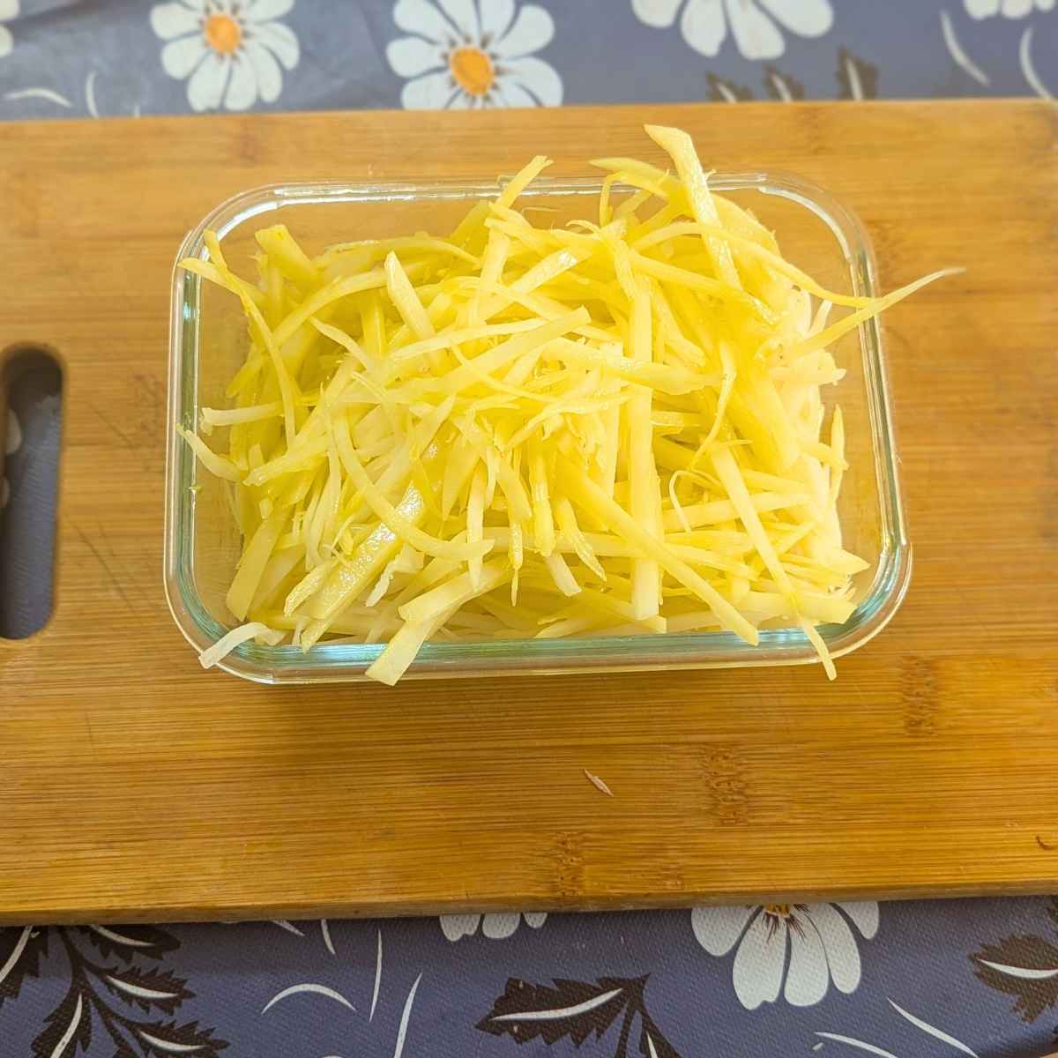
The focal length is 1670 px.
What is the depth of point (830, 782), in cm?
41.0
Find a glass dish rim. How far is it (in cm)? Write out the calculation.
Position in the image: (523, 651)
Edges: (168, 455), (898, 492)
Apparent size = sqrt((898 - 168)^2 + (492 - 455)^2) = 731 px
True size ≈ 17.0 cm
Depth = focal length * true size / apparent size = 1670 * 17.0 / 731 = 38.8 cm
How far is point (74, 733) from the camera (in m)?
0.410
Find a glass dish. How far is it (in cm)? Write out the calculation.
Position in the image: (440, 210)
Edges: (170, 421), (890, 443)
Apparent size = sqrt((890 - 170)^2 + (443 - 421)^2) = 720 px
True size ≈ 17.2 cm
Depth = focal length * true size / apparent size = 1670 * 17.2 / 720 = 39.9 cm
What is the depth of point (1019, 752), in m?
0.415
